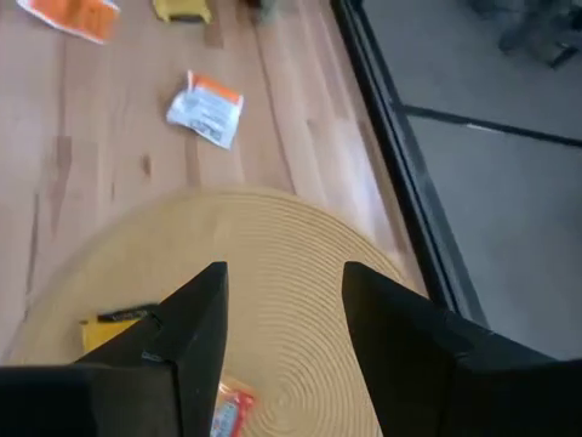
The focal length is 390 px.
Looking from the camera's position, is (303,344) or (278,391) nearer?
(278,391)

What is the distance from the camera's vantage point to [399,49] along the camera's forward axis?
2.329 m

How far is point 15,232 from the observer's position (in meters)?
0.265

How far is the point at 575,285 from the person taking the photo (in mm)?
2055

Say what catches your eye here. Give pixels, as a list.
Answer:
- yellow sachet (119,324)

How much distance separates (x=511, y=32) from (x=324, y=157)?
3344mm

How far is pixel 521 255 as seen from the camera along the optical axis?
6.483 ft

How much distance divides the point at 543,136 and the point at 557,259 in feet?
3.038

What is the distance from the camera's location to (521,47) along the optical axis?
305.4 cm

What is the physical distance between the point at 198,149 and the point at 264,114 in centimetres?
9.7

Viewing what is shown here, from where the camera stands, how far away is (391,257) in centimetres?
41.5

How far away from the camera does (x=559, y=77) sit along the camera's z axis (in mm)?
3141

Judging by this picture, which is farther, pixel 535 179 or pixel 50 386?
pixel 535 179

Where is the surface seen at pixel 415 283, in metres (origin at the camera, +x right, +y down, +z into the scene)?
(0.125, 0.066, 0.415)

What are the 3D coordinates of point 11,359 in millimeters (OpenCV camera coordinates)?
(-176, 89, 233)

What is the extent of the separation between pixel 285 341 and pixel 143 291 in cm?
12.0

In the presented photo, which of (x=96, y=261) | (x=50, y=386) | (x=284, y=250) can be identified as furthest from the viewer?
(x=284, y=250)

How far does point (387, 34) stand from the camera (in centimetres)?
235.0
